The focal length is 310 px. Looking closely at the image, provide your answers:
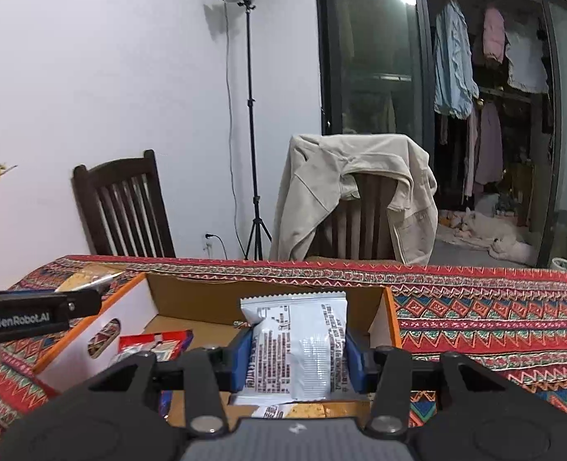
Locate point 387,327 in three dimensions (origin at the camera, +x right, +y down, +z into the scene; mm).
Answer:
(101, 93, 275)

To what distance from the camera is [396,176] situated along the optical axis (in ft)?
3.143

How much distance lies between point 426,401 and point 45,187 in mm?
916

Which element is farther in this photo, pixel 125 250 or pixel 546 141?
pixel 546 141

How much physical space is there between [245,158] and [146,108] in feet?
2.420

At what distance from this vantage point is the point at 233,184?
1.742 meters

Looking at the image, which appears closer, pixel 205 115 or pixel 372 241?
pixel 372 241

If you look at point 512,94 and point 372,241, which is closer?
point 372,241

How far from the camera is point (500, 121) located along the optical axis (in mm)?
2577

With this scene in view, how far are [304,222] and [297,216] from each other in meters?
0.030

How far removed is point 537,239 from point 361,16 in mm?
2498

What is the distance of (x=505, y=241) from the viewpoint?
2169 millimetres

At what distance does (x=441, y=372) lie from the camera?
0.076 metres

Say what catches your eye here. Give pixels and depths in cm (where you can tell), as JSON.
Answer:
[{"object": "white wall", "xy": [113, 88], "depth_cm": 84.9}, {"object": "dark wooden chair", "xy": [122, 208], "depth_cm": 92.3}, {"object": "red patterned cloth", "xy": [523, 319], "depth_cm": 33.2}, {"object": "black tripod", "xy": [251, 150], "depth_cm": 169.1}, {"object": "sliding glass door", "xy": [367, 67]}, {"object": "beige jacket", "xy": [327, 179], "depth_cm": 102.9}]

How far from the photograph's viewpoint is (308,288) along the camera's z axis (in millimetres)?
344

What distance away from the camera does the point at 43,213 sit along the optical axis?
0.628 m

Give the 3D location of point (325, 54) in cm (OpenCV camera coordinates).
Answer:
(23.5, -106.7, 161.2)

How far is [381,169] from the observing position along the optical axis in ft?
3.197
